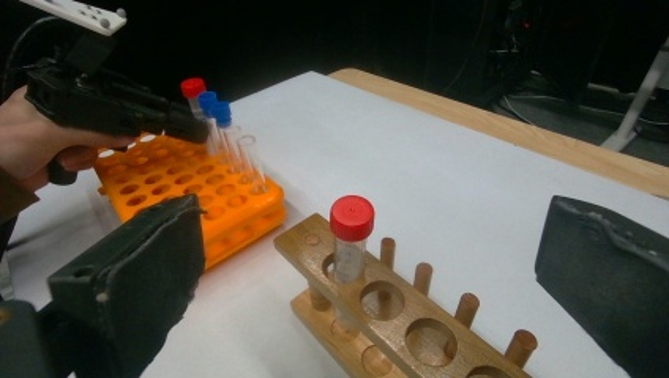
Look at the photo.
### does the camera sit more than 30 cm from the wooden rack at column 395, row 315
No

### Which is at a greater distance from the camera, the surface at column 652, row 266 or the surface at column 485, row 48?
The surface at column 485, row 48

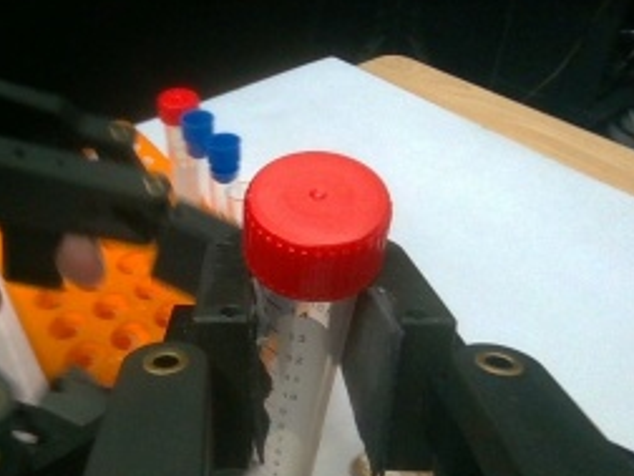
### does the camera sit more than 3 cm from the red-capped tube at column 305, row 326
Yes

### Which is at a greater distance from the camera, the surface at column 122, row 11 or the surface at column 484, row 109?
The surface at column 122, row 11

